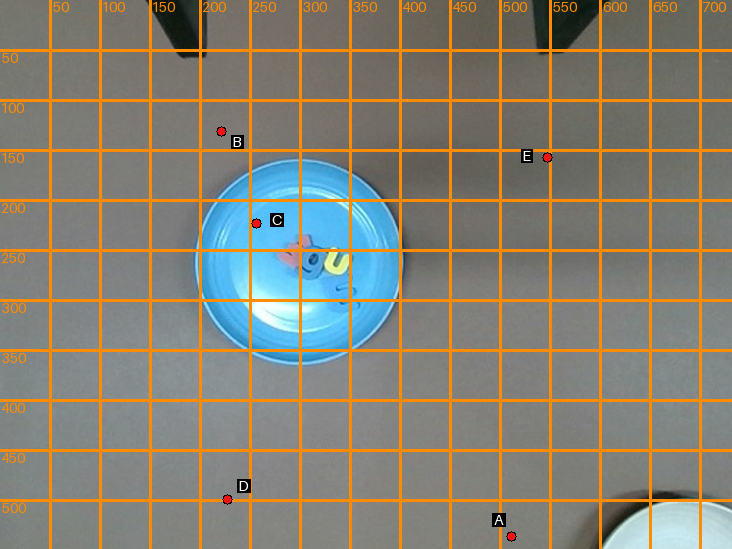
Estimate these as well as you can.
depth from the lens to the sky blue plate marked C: 21.4 inches
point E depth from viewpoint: 23.0 inches
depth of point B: 21.8 inches
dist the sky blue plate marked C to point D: 10.4 inches
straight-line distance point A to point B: 19.2 inches
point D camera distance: 20.7 inches
